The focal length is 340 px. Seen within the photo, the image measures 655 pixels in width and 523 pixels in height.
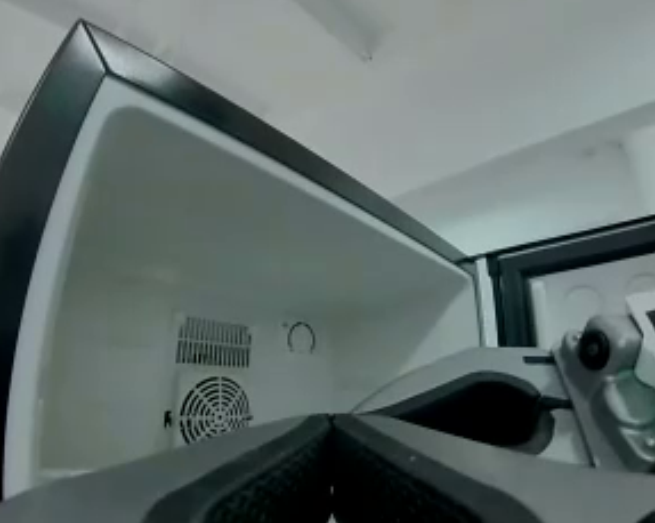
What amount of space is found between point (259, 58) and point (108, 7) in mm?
1565

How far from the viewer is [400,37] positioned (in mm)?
2943

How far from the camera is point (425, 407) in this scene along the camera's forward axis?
148mm

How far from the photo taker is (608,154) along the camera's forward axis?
2821 mm

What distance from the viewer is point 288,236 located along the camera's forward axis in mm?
255

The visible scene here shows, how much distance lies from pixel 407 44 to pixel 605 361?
3.532 meters

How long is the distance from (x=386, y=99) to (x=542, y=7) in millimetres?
1517

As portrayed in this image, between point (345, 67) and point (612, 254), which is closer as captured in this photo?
point (612, 254)

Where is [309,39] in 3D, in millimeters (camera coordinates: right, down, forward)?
(-179, -2160, 2997)

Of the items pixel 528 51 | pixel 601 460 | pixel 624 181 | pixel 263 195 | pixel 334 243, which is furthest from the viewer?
pixel 624 181

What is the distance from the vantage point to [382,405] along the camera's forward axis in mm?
156

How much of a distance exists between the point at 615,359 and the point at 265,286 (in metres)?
0.298

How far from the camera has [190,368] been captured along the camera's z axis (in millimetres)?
348

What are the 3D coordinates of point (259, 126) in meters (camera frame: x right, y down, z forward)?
(-0.038, -0.075, 0.182)

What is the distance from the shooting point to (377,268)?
1.060 feet

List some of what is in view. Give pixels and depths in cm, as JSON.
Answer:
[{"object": "slotted vent", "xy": [211, 341], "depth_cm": 37.0}, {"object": "round fan grille", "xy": [206, 409], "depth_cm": 35.4}]

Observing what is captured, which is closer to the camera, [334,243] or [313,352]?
[334,243]

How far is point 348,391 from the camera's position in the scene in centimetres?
47.2
